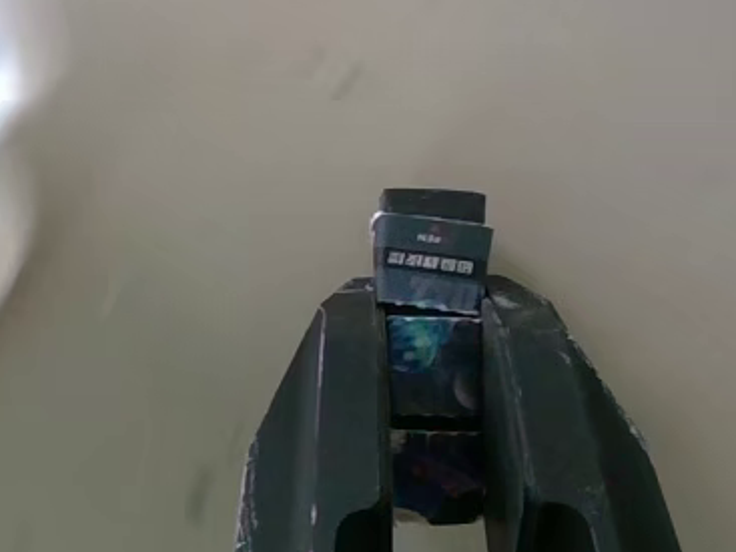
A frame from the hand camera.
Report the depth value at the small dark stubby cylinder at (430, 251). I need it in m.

0.107 m

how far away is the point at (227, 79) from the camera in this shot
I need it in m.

0.122 m

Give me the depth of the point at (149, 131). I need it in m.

0.121 m

